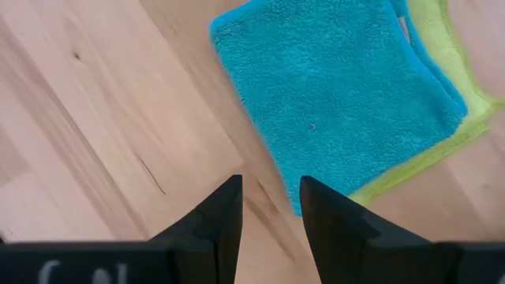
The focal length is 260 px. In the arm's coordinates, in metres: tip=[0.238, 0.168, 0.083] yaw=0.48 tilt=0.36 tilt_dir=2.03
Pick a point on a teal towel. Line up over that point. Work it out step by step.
Teal towel: pixel (351, 107)
Going straight down, the gripper lands at: (264, 165)
Error right in the image ≈ 0.060 m
Error up in the image ≈ 0.044 m
Image right, in the arm's axes = (cos(yaw), sin(yaw)) = (cos(0.48), sin(0.48)) = (0.887, 0.462)
Image up, in the arm's axes = (-sin(yaw), cos(yaw)) = (-0.462, 0.887)
Move = error right × image right + error up × image up = 0.060 × (0.887, 0.462) + 0.044 × (-0.462, 0.887) = (0.033, 0.067) m
Goal = tip + move = (0.238, 0.168) + (0.033, 0.067) = (0.271, 0.235) m
Length of the move = √(0.033² + 0.067²) = 0.075 m
Lined up before moving (within 0.02 m)? 0.075 ≥ 0.02, so no
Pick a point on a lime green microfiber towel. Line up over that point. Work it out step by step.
Lime green microfiber towel: pixel (428, 16)
Going straight down, the gripper lands at: (264, 165)
Error right in the image ≈ 0.139 m
Error up in the image ≈ 0.127 m
Image right, in the arm's axes = (cos(yaw), sin(yaw)) = (cos(0.48), sin(0.48)) = (0.887, 0.462)
Image up, in the arm's axes = (-sin(yaw), cos(yaw)) = (-0.462, 0.887)
Move = error right × image right + error up × image up = 0.139 × (0.887, 0.462) + 0.127 × (-0.462, 0.887) = (0.065, 0.177) m
Goal = tip + move = (0.238, 0.168) + (0.065, 0.177) = (0.303, 0.345) m
Length of the move = √(0.065² + 0.177²) = 0.189 m
Lined up before moving (within 0.02 m)? 0.189 ≥ 0.02, so no
